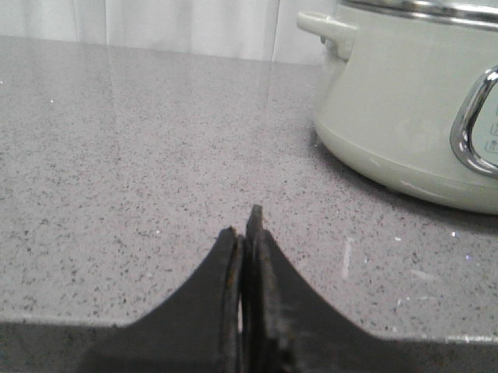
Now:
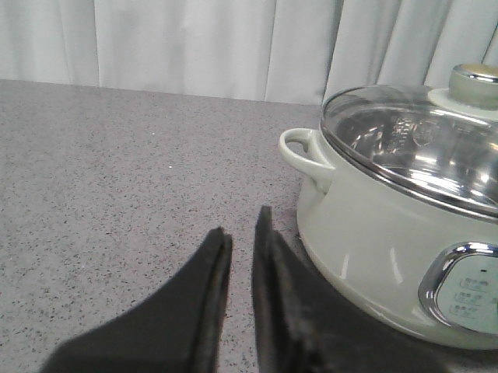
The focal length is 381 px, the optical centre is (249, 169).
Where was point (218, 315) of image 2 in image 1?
on the gripper
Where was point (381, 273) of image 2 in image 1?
[410, 126]
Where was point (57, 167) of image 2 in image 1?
[64, 91]
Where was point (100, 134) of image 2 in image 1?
[108, 73]
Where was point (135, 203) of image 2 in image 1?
[144, 117]
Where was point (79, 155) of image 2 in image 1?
[86, 85]
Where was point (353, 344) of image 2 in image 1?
on the gripper
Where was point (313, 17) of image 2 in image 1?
out of view
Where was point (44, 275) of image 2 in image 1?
[50, 156]
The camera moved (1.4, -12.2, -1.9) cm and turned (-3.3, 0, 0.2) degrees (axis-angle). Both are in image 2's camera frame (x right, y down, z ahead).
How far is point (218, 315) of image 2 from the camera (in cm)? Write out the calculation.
Match in image 1: it moves with the camera, so can't triangulate
Depth by eye ≈ 9.4 cm
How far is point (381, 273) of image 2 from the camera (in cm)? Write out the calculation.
Match in image 1: (410, 126)
Lens distortion: small
Without the rotation = (410, 126) rotated by (3.3, 0, -0.2) degrees = (411, 103)
Disparity in y = 103 - 273 = -170 px
Pixels from centre = 103 - 169 = -66 px
Depth = (focal length · move down - pixels from centre · move ahead) / disparity = (381 · (-12.2) - (-66) · (-1.9)) / (-170) = (-4648.2 - 125.4) / (-170) = -4773.6 / (-170) = 28.1 cm
